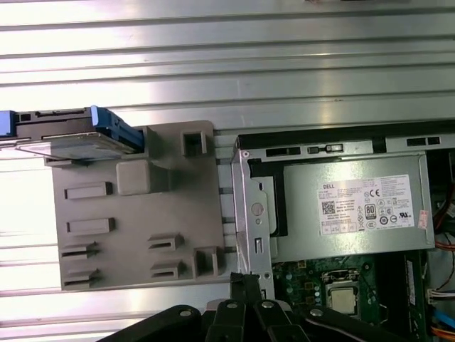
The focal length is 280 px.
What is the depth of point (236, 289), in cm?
13.7
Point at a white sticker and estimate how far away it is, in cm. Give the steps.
Location: (375, 203)
Opposite edges: (319, 209), (411, 200)
Size in the image = sqrt((411 - 319)^2 + (209 - 200)^2) = 92 px
Real size: about 7.6 cm
Distance = focal length * real size / size in the image = 280 * 7.6 / 92 = 23.1 cm
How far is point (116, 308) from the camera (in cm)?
37.1
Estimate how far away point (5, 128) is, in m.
0.220
